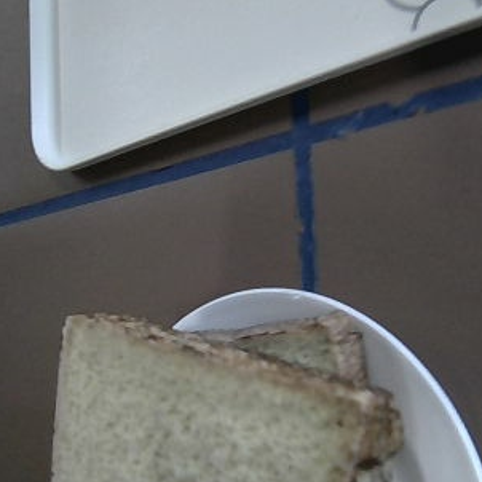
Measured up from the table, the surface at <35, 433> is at 0.000m.
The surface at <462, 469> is 0.030m above the table.
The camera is 0.293m above the table.
